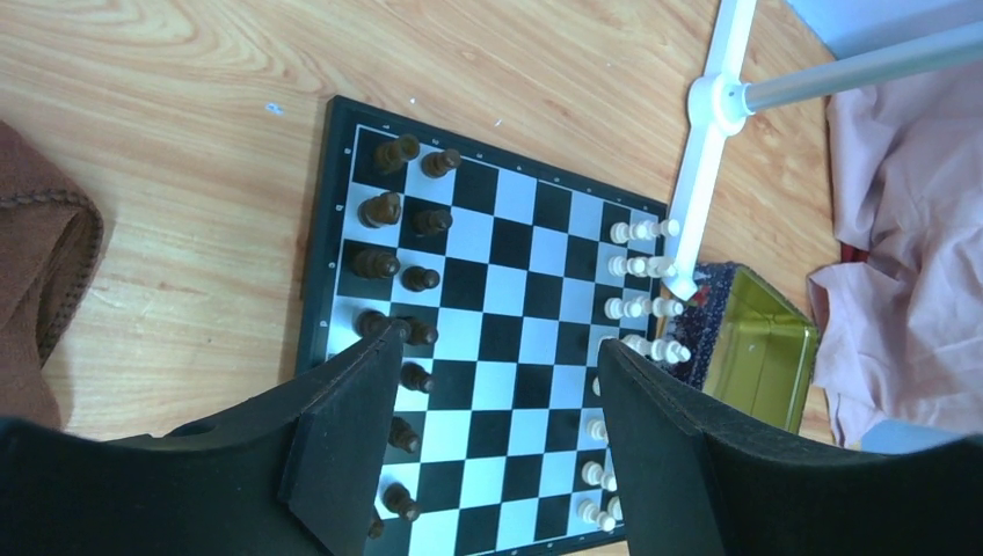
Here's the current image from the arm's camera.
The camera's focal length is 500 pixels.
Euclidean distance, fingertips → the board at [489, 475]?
21.0 centimetres
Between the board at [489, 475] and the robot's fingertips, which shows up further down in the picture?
the board at [489, 475]
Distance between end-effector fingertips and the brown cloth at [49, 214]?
18.5 centimetres
